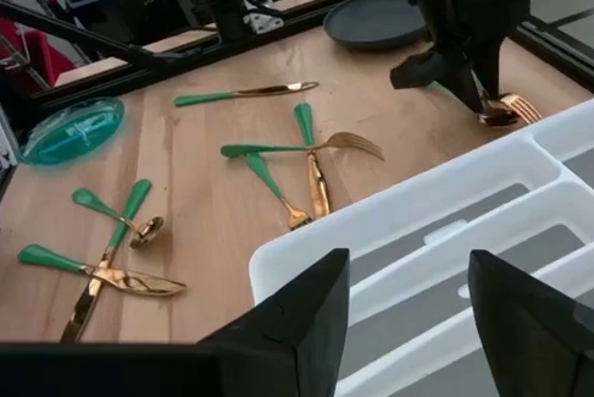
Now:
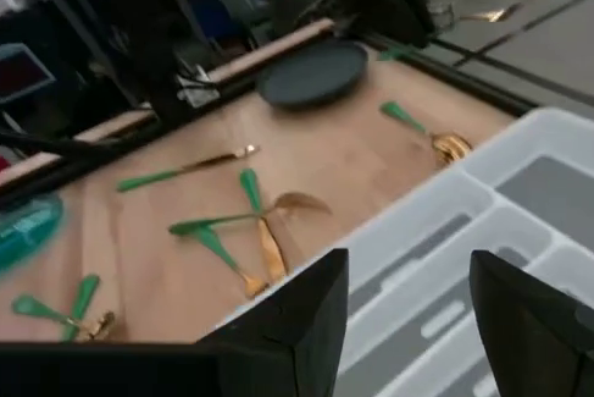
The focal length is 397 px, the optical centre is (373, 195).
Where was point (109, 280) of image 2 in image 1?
[160, 188]
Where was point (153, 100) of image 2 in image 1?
[218, 21]
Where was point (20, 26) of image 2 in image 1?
out of view
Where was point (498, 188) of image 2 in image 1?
[565, 163]
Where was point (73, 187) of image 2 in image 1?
[134, 96]
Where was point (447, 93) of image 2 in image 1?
[522, 56]
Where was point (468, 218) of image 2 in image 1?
[528, 188]
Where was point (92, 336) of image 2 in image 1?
[141, 236]
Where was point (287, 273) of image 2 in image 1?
[330, 212]
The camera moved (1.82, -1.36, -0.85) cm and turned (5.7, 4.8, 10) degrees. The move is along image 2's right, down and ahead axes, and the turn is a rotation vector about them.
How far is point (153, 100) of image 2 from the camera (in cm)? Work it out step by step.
In image 1: (218, 21)
Lens distortion: small
Without the rotation = (218, 21) rotated by (-5.7, -4.8, -10) degrees = (160, 92)
Disparity in y = 92 - 100 = -8 px, too small to triangulate
Estimated depth ≈ 66.0 cm
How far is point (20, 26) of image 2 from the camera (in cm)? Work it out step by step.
In image 1: out of view, so can't triangulate
Estimated depth ≈ 222.1 cm
